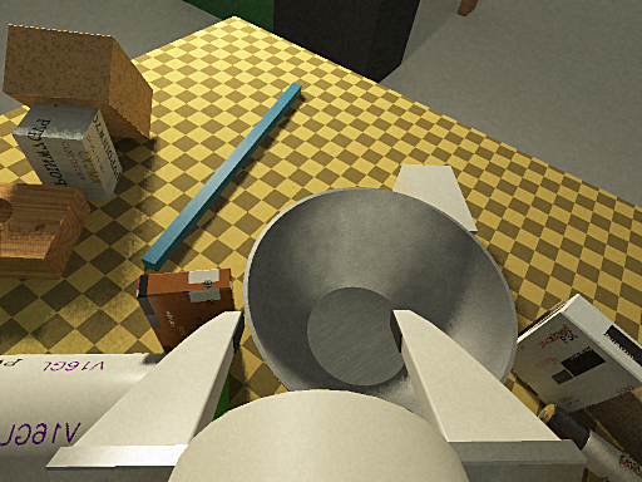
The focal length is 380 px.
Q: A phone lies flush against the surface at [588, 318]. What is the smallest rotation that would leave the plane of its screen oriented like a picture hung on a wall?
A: 90 degrees
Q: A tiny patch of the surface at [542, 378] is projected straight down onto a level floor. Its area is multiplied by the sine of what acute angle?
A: 0 degrees
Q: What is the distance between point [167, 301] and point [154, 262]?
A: 84 mm
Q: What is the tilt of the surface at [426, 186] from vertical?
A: 90 degrees
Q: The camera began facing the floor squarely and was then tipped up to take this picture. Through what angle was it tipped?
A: 38 degrees
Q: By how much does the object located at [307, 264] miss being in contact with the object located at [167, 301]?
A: 5 mm
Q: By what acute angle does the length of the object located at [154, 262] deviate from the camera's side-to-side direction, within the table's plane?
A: 69 degrees
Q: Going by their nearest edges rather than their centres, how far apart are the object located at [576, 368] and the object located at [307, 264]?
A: 25 mm
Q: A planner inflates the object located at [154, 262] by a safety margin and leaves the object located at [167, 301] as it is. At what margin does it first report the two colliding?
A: 48 mm
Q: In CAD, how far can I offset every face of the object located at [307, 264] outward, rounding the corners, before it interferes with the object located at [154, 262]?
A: 82 mm
